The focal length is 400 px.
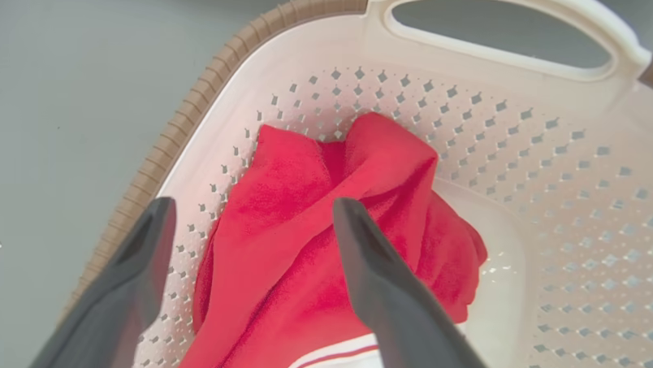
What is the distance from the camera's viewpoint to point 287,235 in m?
0.197

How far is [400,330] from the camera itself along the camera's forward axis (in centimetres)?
7.4

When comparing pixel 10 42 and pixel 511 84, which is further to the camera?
pixel 10 42

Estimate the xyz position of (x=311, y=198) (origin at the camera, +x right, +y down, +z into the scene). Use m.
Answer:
(-0.009, 0.008, 0.223)

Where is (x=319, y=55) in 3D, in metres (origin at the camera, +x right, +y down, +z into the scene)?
(-0.004, -0.069, 0.211)

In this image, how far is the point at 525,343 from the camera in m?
0.272

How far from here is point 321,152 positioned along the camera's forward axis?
9.92 inches

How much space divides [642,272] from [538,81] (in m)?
0.097

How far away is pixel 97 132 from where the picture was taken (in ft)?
1.137

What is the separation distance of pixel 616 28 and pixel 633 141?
0.056 meters

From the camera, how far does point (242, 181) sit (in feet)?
0.732

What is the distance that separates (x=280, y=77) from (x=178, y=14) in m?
0.252

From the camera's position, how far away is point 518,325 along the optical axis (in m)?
0.280

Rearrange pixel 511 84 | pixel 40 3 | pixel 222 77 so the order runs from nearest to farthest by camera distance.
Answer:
pixel 222 77, pixel 511 84, pixel 40 3

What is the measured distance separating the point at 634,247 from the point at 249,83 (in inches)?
7.81

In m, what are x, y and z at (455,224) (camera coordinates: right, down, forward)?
(0.081, 0.026, 0.276)

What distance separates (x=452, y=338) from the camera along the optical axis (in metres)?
0.070

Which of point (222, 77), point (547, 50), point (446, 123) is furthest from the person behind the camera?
point (547, 50)

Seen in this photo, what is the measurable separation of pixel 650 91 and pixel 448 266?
0.142 metres

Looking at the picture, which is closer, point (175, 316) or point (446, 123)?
point (175, 316)

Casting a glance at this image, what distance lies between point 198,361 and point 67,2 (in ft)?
1.418

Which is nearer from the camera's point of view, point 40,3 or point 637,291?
point 637,291

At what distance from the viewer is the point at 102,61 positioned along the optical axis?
374 mm
